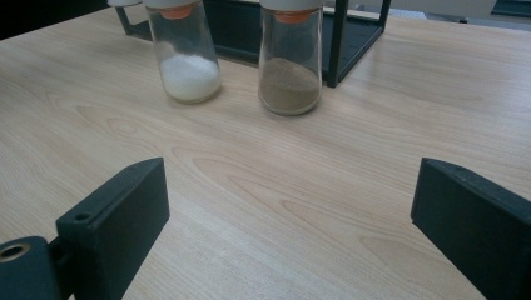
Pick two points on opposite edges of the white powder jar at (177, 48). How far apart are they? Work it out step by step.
Real size ≈ 5.7 cm
Edge pixels: (155, 55), (210, 39)
Size in pixels = √((210 − 155)² + (55 − 39)²) = 57 px
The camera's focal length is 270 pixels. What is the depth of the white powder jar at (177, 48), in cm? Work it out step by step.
Depth = focal length × real size ÷ size in pixels = 270 × 5.7 ÷ 57 = 27.0 cm
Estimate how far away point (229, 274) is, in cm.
16.1
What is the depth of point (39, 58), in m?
0.409
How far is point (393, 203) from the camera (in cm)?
19.3
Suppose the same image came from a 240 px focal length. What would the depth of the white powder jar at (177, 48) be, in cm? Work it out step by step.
Depth = focal length × real size ÷ size in pixels = 240 × 5.7 ÷ 57 = 24.0 cm
